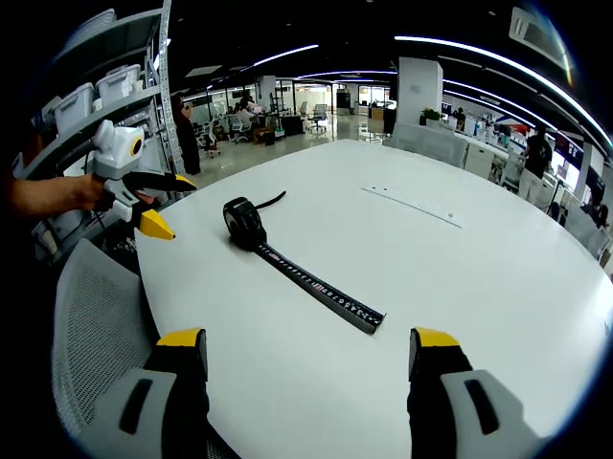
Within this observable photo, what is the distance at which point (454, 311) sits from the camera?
0.760 feet

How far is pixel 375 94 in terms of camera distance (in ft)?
15.26

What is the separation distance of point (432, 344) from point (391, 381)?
0.15 m

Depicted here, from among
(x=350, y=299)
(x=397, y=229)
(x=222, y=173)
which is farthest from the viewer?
(x=222, y=173)

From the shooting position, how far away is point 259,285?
29.9 cm

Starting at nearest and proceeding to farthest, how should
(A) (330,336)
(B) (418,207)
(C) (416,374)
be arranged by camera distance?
(C) (416,374), (A) (330,336), (B) (418,207)

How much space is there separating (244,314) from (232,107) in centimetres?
615.4

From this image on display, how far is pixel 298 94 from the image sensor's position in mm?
4925

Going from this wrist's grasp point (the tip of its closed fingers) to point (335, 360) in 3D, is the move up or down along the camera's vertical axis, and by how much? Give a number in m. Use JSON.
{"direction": "down", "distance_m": 0.084}

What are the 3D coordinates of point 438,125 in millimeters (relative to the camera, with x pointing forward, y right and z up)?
(2162, 1845, 1593)

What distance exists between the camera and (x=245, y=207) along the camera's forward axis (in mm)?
336

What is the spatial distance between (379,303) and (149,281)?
415 mm

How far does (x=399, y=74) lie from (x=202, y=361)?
5.90 meters

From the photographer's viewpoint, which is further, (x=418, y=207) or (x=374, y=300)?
(x=418, y=207)

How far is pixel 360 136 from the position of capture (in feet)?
14.03

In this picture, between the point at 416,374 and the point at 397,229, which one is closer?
the point at 416,374

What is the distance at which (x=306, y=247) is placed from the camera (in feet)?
1.19

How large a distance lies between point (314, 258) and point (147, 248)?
16.25 inches

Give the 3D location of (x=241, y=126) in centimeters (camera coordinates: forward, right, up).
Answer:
(429.7, -168.3, 272.0)

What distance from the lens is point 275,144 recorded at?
13.320 feet

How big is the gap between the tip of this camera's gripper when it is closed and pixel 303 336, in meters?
0.12

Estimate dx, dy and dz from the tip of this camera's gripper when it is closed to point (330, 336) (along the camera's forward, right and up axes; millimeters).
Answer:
(104, 22, -63)

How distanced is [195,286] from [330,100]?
643.6 centimetres

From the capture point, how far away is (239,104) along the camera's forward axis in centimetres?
442.0

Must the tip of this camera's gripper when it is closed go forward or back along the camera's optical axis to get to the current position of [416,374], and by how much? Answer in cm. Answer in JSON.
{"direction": "back", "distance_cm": 5.8}

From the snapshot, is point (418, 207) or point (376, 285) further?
point (418, 207)

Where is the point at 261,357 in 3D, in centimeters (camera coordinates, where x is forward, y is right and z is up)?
(20.9, -5.9, -14.6)
